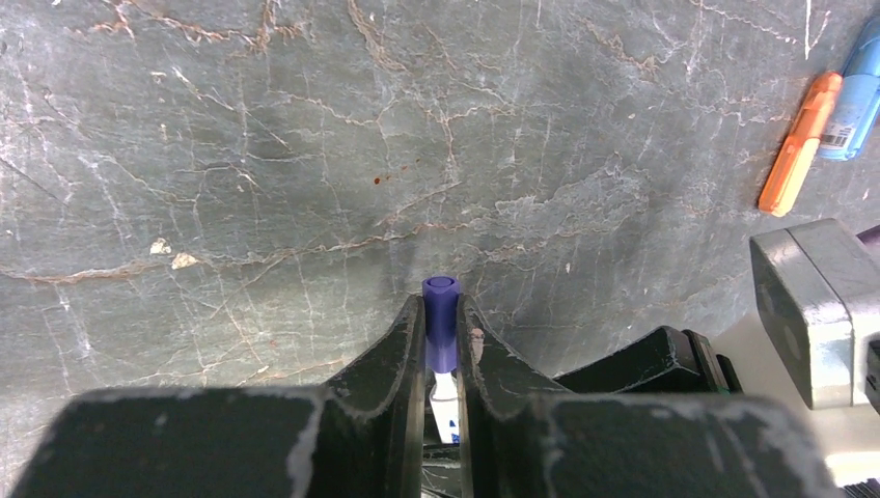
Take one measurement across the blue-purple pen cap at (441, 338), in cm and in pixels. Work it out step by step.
Actual size ≈ 3.2 cm
Edges: (441, 276), (441, 372)
Size in the image = 372 − 276 = 96 px
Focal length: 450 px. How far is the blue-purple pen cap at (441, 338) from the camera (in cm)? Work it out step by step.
Depth = focal length × actual size / size in the image = 450 × 3.2 / 96 = 15.0 cm
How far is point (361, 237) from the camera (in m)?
0.158
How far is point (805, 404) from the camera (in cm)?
13.2
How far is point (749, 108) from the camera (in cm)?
24.2
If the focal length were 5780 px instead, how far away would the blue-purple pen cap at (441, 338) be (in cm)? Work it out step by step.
Depth = focal length × actual size / size in the image = 5780 × 3.2 / 96 = 192.7 cm
